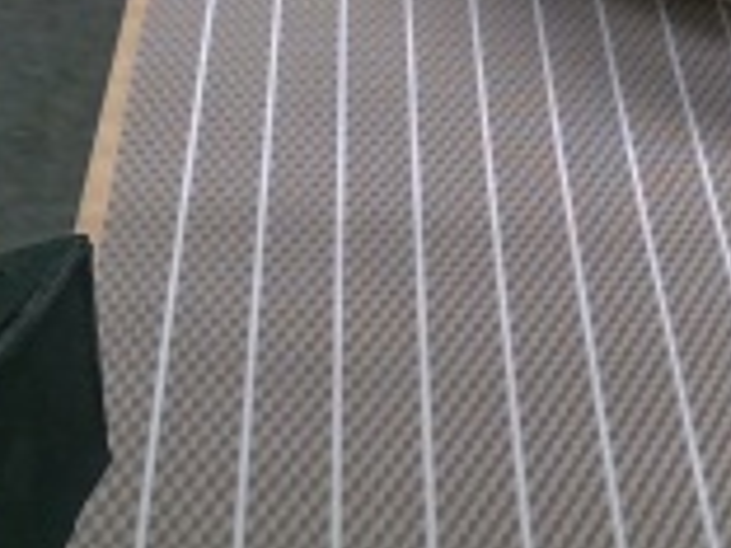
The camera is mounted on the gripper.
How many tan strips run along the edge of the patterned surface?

There is one tan strip.

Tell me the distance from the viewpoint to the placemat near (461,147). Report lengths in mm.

177 millimetres

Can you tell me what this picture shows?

It is a blurry close-up of a grey-brown checked woven-looking surface crossed by long pale lines, with a tan strip along its left edge and a dark object at the lower left.

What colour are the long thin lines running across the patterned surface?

White or pale grey

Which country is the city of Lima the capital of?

Lima is the capital of Peru.

